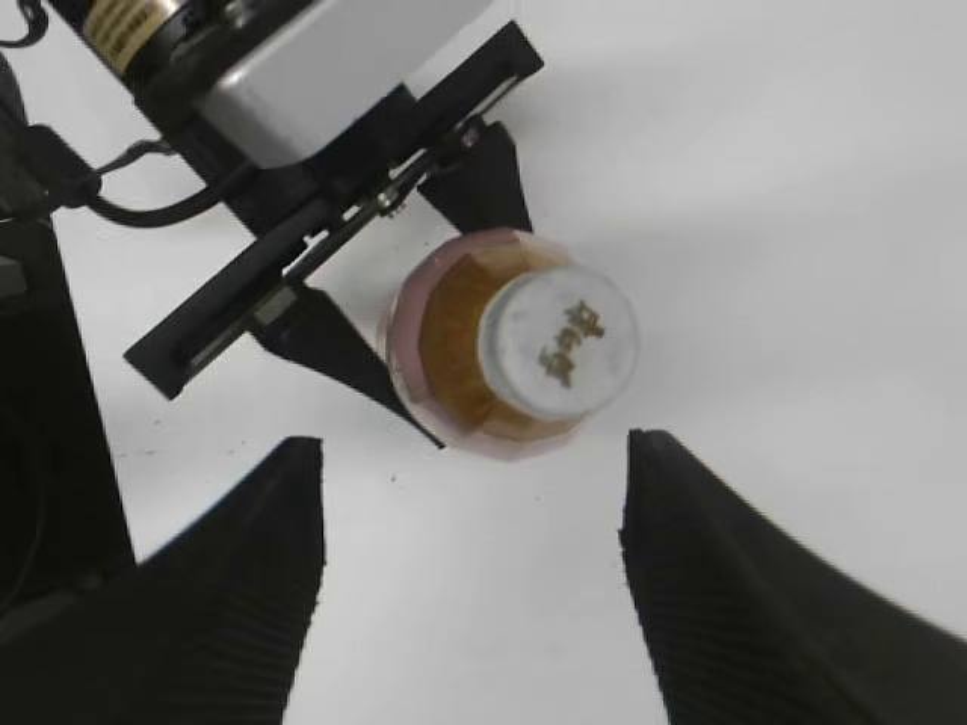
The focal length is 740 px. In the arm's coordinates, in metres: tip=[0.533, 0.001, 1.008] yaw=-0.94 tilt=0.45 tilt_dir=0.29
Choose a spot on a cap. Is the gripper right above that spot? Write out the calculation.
Cap: at (559, 342)
Where the gripper would land: (432, 434)
Error right in the picture ~ 0.018 m
Error up in the picture ~ 0.024 m
Picture right, in the arm's axes = (cos(yaw), sin(yaw)) = (cos(-0.94), sin(-0.94)) = (0.590, -0.808)
Picture up, in the arm's axes = (-sin(yaw), cos(yaw)) = (0.808, 0.590)
Move = error right * picture right + error up * picture up = 0.018 * (0.590, -0.808) + 0.024 * (0.808, 0.590) = (0.030, 0.000) m
New position = tip + move = (0.533, 0.001) + (0.030, 0.000) = (0.563, 0.001) m
Distance to move = sqrt(0.030**2 + 0.000**2) = 0.030 m
Lined up (within 0.02 m)? 0.030 >= 0.02, so no
